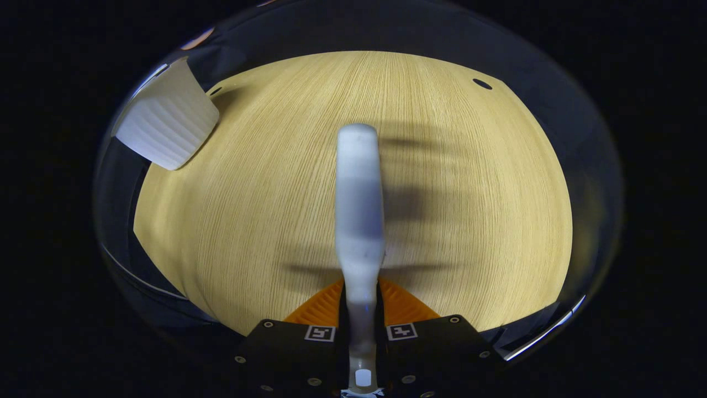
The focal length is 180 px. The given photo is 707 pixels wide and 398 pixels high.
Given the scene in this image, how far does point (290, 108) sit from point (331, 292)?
0.999ft

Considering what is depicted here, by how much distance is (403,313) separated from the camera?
8.5 cm

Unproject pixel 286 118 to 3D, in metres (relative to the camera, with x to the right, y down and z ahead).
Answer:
(-0.108, -0.155, 0.238)

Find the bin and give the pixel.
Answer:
(165, 124)

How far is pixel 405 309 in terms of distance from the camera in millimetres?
88

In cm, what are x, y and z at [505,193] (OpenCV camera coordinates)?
(20.5, -1.6, 17.4)

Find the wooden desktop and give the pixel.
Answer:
[469,221]

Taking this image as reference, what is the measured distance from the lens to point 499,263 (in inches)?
5.89

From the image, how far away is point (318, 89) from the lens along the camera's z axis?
25.8cm

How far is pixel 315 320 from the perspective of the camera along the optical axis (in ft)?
0.266

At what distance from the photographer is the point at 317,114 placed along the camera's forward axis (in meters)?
0.233

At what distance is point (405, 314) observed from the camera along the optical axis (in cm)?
8.3

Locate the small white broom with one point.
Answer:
(359, 193)

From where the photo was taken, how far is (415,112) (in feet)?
0.737
